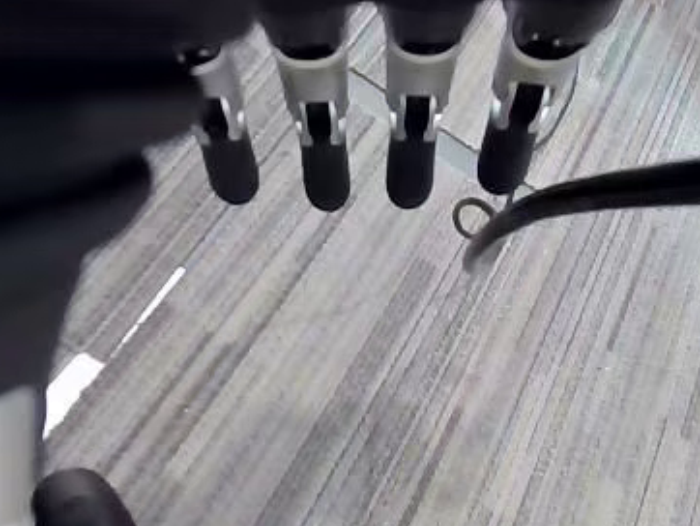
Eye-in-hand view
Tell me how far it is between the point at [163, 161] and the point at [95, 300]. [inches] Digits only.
6.6
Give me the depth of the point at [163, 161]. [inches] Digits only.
26.7
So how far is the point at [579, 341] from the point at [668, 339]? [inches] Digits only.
4.6
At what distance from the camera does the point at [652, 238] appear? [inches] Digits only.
29.0
